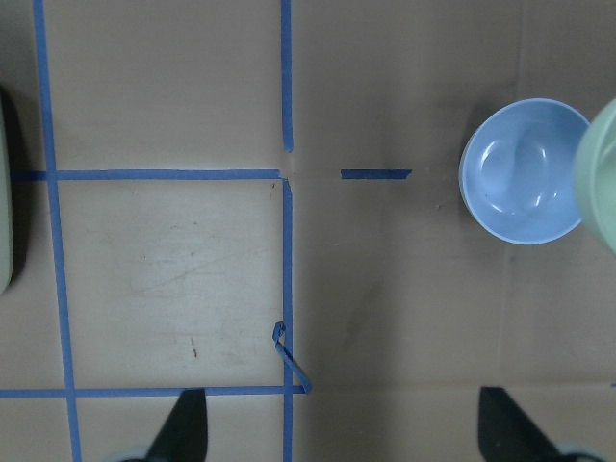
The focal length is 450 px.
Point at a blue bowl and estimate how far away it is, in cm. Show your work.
Pixel: (518, 158)
Edge pixels: (515, 242), (528, 99)
Size in the image = √((528 - 515)² + (242 - 99)²) = 144 px
Real size ≈ 13.2 cm
Distance = focal length · real size / size in the image = 450 · 13.2 / 144 = 41.2 cm
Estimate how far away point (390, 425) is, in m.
0.506
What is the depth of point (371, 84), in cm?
43.3
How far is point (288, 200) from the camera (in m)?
0.453
